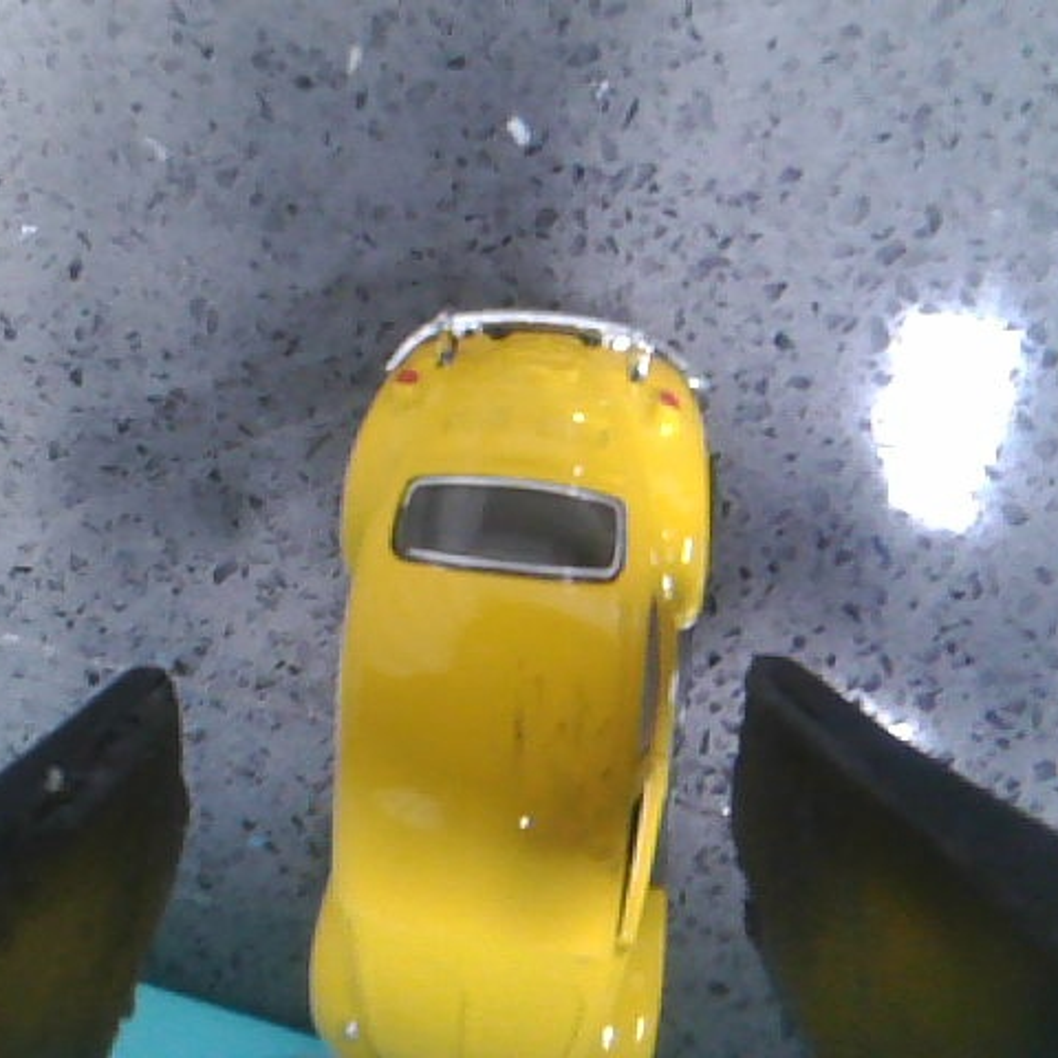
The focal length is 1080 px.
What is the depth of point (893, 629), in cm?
14.2
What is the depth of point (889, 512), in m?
0.139
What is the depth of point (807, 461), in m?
0.140
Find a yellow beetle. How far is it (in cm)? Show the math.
Location: (527, 486)
Edge pixels: (340, 677), (672, 699)
Size in pixels = sqrt((672 - 340)^2 + (699 - 677)^2) = 333 px
Actual size ≈ 3.5 cm
Distance from the camera = focal length * actual size / size in pixels = 1080 * 3.5 / 333 = 11.4 cm
